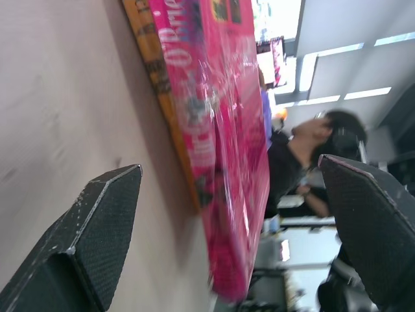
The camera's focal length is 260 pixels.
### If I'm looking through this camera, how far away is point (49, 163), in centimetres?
9.6 cm

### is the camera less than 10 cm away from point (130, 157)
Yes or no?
no

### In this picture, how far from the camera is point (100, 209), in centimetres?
6.5 cm

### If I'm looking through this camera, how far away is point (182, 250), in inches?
7.7 in

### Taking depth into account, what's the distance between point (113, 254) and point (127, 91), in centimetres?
10.0 cm

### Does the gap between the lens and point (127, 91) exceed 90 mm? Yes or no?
yes

